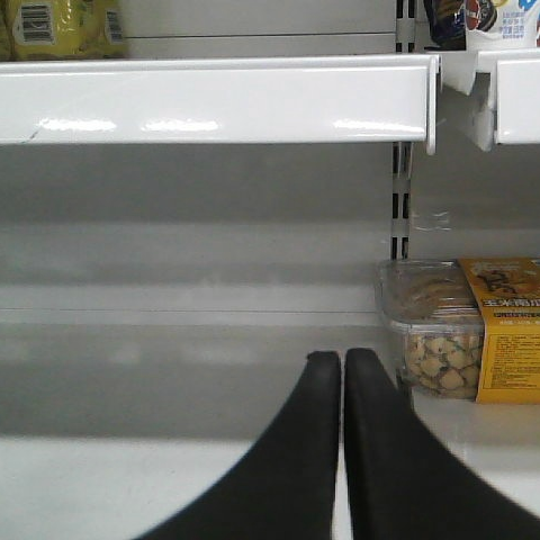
sideways offset of the yellow label at <530, 338> from fingertips ... Right 6.2 in
gripper advance to level with the yellow label at <530, 338> ... 11.5 in
